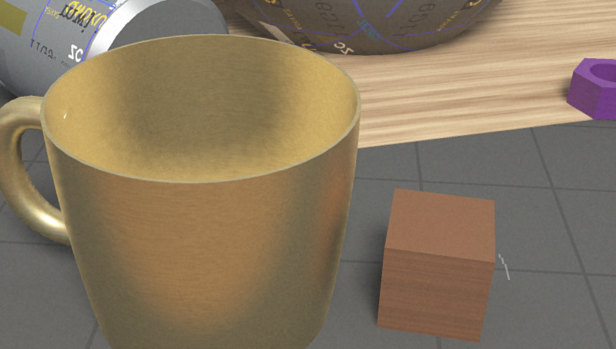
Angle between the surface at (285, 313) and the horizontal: 84°
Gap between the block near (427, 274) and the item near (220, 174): 1.2 cm
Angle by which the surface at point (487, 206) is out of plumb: 90°
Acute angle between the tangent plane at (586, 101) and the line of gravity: 0°
